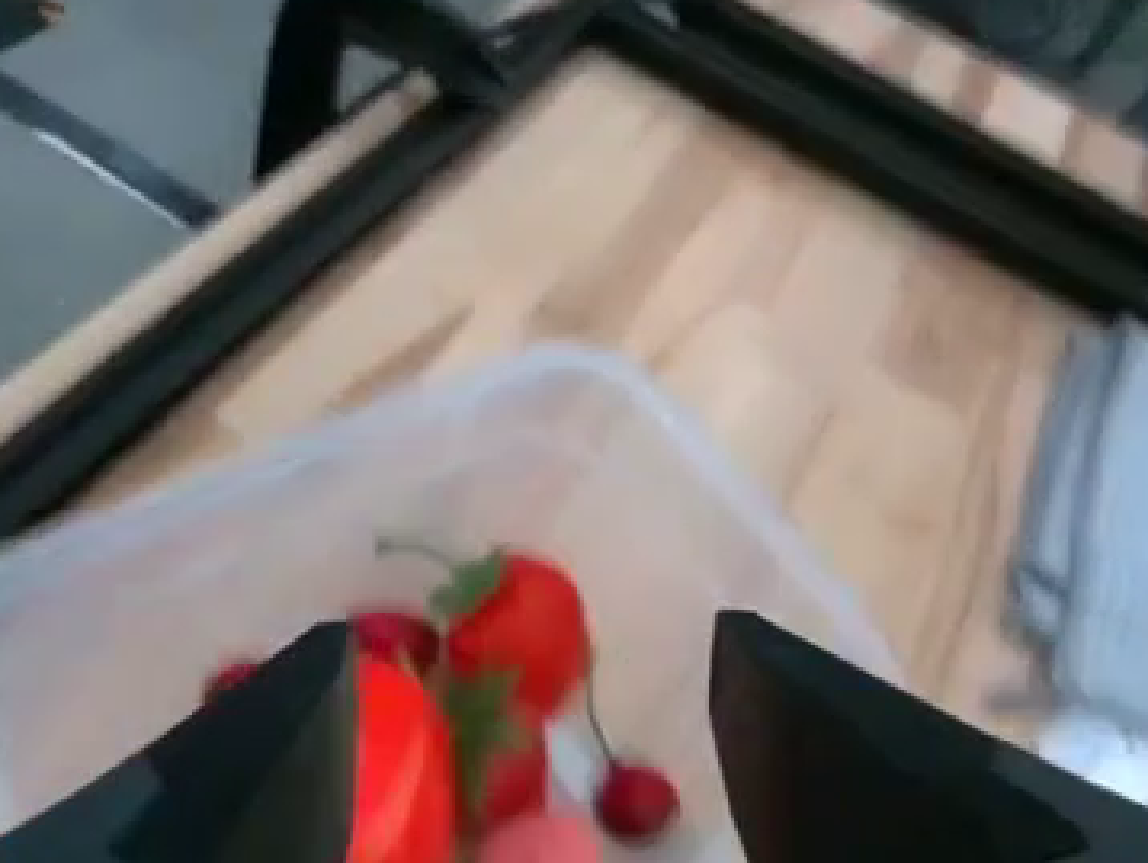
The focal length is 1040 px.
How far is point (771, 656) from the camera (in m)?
0.094
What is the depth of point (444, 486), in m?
0.266
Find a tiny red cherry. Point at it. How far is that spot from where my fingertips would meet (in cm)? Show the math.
Where the fingertips would meet: at (530, 664), depth ≈ 11.0 cm
Tiny red cherry: at (639, 797), depth ≈ 26.7 cm
Forward = object depth − fingertip depth = 26.7 − 11.0 = 15.7 cm
Right of the fingertips ≈ 4.3 cm
Down from the fingertips ≈ 6.2 cm
Distance = √(forward² + right² + down²) = √(15.7² + 4.3² + 6.2²) = 17.4 cm
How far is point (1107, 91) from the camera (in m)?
2.130
